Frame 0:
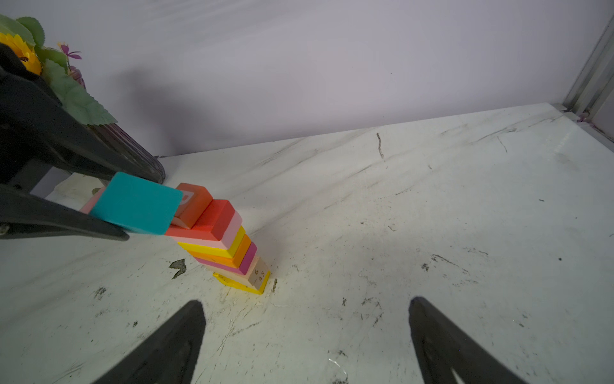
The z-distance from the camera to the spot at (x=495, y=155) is 314 millimetres.
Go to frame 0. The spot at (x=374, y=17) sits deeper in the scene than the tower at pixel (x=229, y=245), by 149 millimetres.
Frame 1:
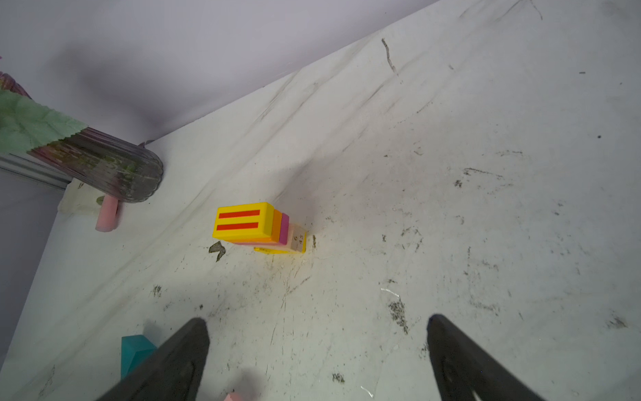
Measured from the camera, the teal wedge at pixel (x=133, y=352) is 296 millimetres away.
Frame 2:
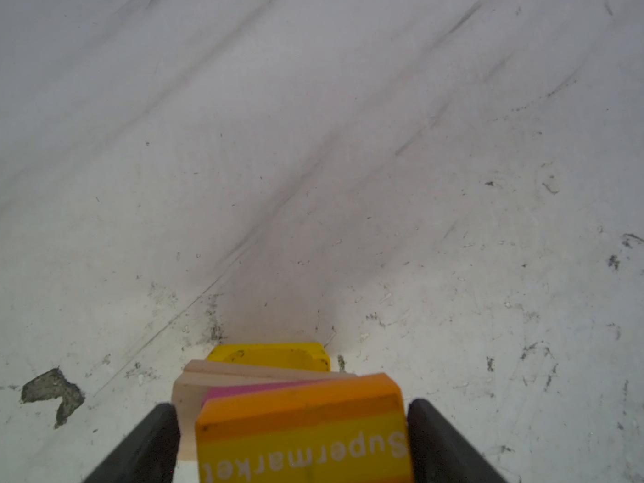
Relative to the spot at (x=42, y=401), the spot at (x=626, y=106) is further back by 67 millimetres.
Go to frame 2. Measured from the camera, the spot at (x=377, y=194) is 186 millimetres away.
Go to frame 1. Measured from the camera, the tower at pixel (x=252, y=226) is 203 millimetres away.
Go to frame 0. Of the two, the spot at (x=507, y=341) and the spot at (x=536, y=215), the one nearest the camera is the spot at (x=507, y=341).
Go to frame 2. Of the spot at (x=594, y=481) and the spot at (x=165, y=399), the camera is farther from the spot at (x=594, y=481).
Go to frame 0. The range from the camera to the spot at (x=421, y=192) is 301 millimetres.
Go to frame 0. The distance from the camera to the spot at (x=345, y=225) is 294 millimetres.
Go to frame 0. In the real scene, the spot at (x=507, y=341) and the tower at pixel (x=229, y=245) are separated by 248 millimetres, point to point.
